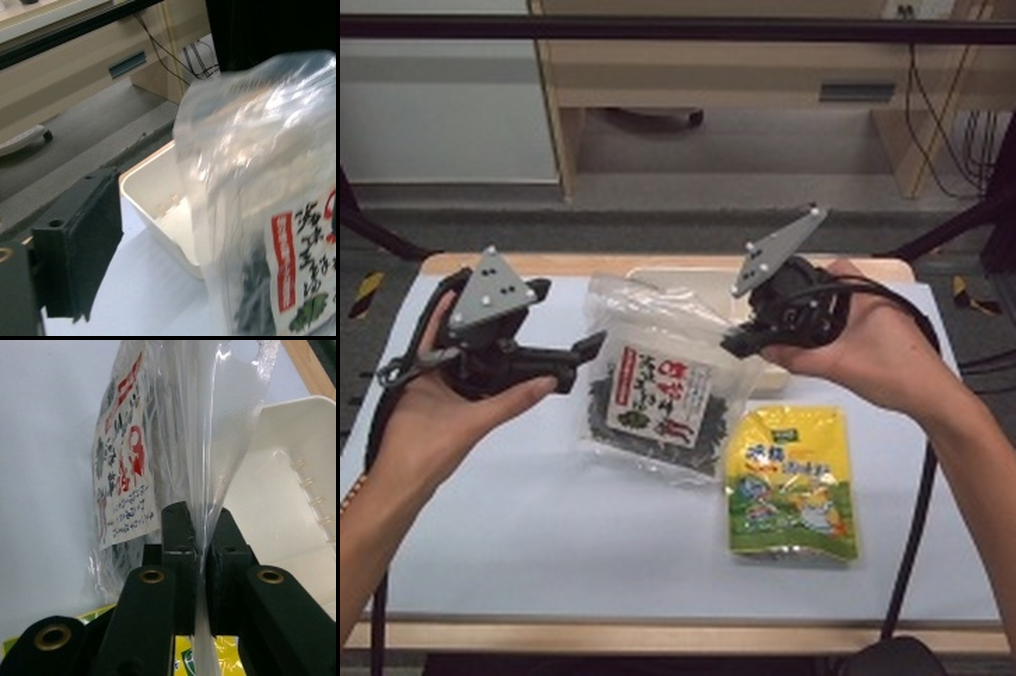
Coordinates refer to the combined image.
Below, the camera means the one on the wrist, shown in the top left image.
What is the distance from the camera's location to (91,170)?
62.28 inches

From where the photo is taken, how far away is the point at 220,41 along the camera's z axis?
1429 millimetres

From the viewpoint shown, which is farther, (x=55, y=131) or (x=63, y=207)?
(x=55, y=131)

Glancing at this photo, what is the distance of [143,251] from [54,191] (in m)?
1.238

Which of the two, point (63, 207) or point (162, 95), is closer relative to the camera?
point (63, 207)

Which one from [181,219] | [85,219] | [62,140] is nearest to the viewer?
[85,219]

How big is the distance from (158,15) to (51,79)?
1.978 feet

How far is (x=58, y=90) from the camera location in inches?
54.42

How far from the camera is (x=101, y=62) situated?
4.714 ft

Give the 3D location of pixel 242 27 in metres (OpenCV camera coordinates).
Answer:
(0.336, -0.630, 1.330)

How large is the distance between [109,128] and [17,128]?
22.12 inches

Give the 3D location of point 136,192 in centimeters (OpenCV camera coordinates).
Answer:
(-4.0, 3.2, 39.8)

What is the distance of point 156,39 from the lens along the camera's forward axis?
155.1 cm

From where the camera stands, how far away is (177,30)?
1.593 m

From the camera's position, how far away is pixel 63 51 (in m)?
1.321

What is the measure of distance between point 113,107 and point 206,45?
70.9 cm

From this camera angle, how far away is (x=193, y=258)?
0.375m
